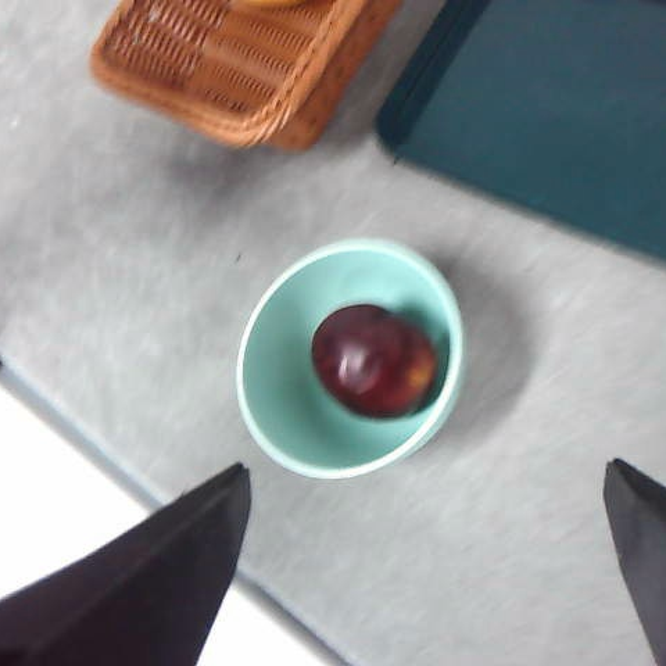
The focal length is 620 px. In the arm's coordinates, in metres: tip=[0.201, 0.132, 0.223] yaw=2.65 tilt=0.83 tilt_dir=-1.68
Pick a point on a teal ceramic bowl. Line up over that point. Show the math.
Teal ceramic bowl: pixel (297, 422)
Going straight down, the gripper lands at: (583, 543)
Error right in the picture ≈ -0.143 m
Error up in the picture ≈ 0.062 m
Picture right, in the arm's axes = (cos(yaw), sin(yaw)) = (cos(2.65), sin(2.65)) = (-0.882, 0.472)
Picture up, in the arm's axes = (-sin(yaw), cos(yaw)) = (-0.472, -0.882)
Move = error right × picture right + error up × picture up = -0.143 × (-0.882, 0.472) + 0.062 × (-0.472, -0.882) = (0.097, -0.122) m
Target = tip + move = (0.201, 0.132) + (0.097, -0.122) = (0.298, 0.010) m
Length of the move = √(0.097² + (-0.122)²) = 0.156 m
Lined up already (within 0.02 m)? 0.156 ≥ 0.02, so no
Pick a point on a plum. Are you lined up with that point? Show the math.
Plum: pixel (375, 360)
Going straight down, the gripper lands at: (583, 543)
Error right in the picture ≈ -0.081 m
Error up in the picture ≈ 0.080 m
Picture right, in the arm's axes = (cos(yaw), sin(yaw)) = (cos(2.65), sin(2.65)) = (-0.882, 0.472)
Picture up, in the arm's axes = (-sin(yaw), cos(yaw)) = (-0.472, -0.882)
Move = error right × picture right + error up × picture up = -0.081 × (-0.882, 0.472) + 0.080 × (-0.472, -0.882) = (0.034, -0.109) m
Target = tip + move = (0.201, 0.132) + (0.034, -0.109) = (0.235, 0.023) m
Length of the move = √(0.034² + (-0.109)²) = 0.114 m
Lined up (within 0.02 m)? 0.114 ≥ 0.02, so no
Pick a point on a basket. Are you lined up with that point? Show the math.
Basket: pixel (242, 72)
Going straight down, the gripper lands at: (583, 543)
Error right in the picture ≈ -0.213 m
Error up in the picture ≈ 0.325 m
Picture right, in the arm's axes = (cos(yaw), sin(yaw)) = (cos(2.65), sin(2.65)) = (-0.882, 0.472)
Picture up, in the arm's axes = (-sin(yaw), cos(yaw)) = (-0.472, -0.882)
Move = error right × picture right + error up × picture up = -0.213 × (-0.882, 0.472) + 0.325 × (-0.472, -0.882) = (0.034, -0.387) m
Target = tip + move = (0.201, 0.132) + (0.034, -0.387) = (0.235, -0.255) m
Length of the move = √(0.034² + (-0.387)²) = 0.388 m
Lined up (within 0.02 m)? 0.388 ≥ 0.02, so no
